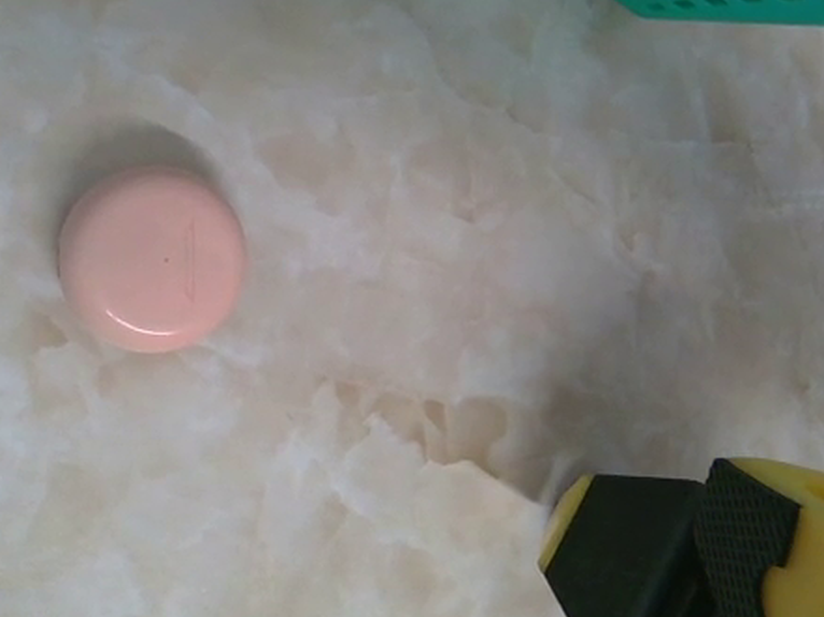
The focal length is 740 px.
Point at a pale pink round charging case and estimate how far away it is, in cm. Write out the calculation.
Pixel: (152, 247)
Endpoints: (58, 260), (245, 260)
Apparent size = 245 - 58 = 187 px
True size ≈ 4.8 cm
Distance from the camera = focal length × true size / apparent size = 740 × 4.8 / 187 = 19.0 cm
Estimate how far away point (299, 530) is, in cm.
22.9
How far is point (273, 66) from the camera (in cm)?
22.7
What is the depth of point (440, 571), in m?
0.256
